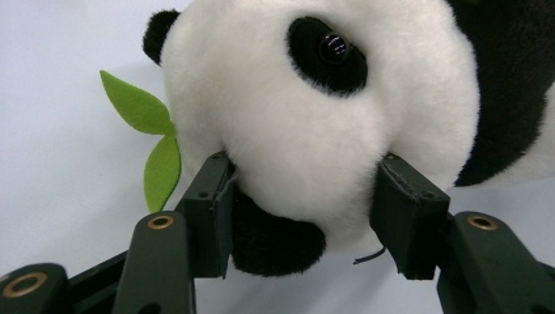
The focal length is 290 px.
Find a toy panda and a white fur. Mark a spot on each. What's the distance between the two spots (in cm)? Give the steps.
Toy panda: pixel (314, 85), depth: about 10.7 cm
White fur: pixel (306, 140), depth: about 10.8 cm
Gap in the image plane: about 2.1 cm
Depth gap = 10.8 - 10.7 = 0.1 cm
Straight-line distance = sqrt(gap in the image plane^2 + depth gap^2) = sqrt(2.1^2 + 0.1^2) = 2.1 cm
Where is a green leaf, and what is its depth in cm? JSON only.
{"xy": [162, 168], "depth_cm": 14.3}
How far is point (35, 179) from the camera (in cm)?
14.1
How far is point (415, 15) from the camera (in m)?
0.101
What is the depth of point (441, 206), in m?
0.070
